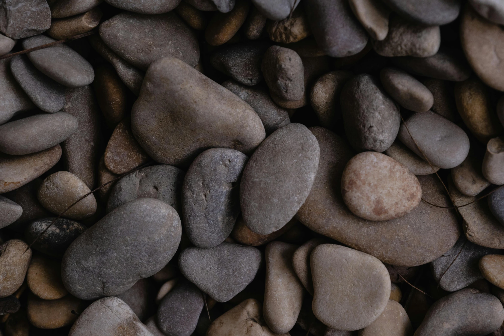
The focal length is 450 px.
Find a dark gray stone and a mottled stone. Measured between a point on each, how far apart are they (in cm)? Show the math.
Dark gray stone: pixel (122, 249), depth ≈ 20.1 cm
Mottled stone: pixel (190, 115), depth ≈ 20.3 cm
Offset across the image ≈ 6.8 cm
Depth offset = 20.3 − 20.1 = 0.2 cm
Total distance = √(offset across the image² + depth offset²) = √(6.8² + 0.2²) = 6.8 cm
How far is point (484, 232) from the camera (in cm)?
20.3
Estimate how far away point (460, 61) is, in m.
0.182
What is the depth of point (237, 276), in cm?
21.7
